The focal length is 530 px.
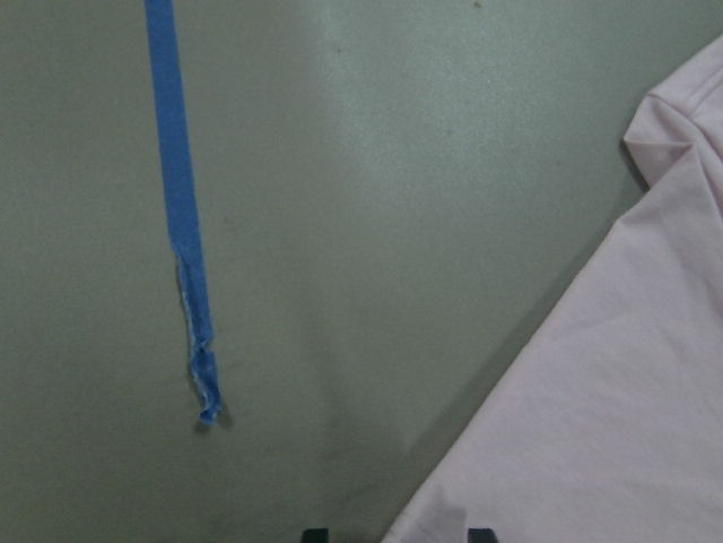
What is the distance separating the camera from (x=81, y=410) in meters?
0.158

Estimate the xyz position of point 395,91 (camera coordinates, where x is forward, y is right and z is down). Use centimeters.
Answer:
(19.5, 1.3, -6.8)

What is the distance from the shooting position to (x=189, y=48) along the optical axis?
0.620ft

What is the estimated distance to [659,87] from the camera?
0.208 meters

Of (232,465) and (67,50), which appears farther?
(67,50)

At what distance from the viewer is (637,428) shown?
0.177 meters

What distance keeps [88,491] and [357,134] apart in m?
0.143

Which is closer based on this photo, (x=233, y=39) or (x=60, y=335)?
(x=60, y=335)

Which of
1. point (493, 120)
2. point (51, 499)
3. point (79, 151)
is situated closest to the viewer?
point (51, 499)

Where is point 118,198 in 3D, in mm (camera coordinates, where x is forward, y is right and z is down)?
(174, -81, -25)

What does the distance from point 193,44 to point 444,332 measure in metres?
0.136

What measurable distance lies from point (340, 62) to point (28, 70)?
0.108 metres

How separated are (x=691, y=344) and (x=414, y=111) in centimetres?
13.0

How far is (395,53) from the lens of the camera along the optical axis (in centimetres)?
19.9

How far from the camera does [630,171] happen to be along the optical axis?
0.655ft

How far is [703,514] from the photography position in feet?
0.566

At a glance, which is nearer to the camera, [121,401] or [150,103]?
[121,401]

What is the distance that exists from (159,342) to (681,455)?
0.176 metres

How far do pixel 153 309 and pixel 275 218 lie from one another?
1.92 inches

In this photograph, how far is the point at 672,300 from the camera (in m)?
0.189

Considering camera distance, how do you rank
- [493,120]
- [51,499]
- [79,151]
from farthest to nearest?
[493,120]
[79,151]
[51,499]

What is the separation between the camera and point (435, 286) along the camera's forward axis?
180 millimetres

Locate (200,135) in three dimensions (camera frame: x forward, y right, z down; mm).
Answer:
(182, -56, -48)
